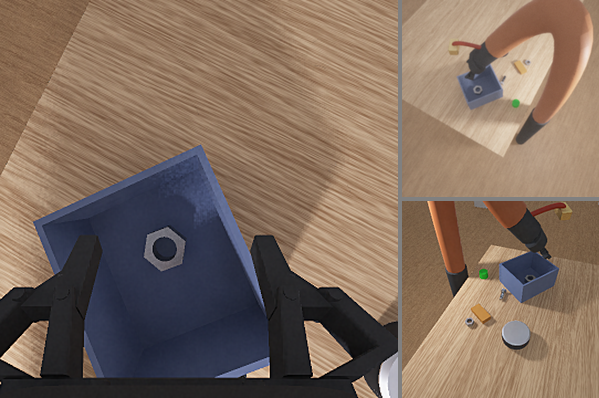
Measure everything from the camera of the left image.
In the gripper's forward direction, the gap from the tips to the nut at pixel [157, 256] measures 0.08 m.
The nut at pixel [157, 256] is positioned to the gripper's left.
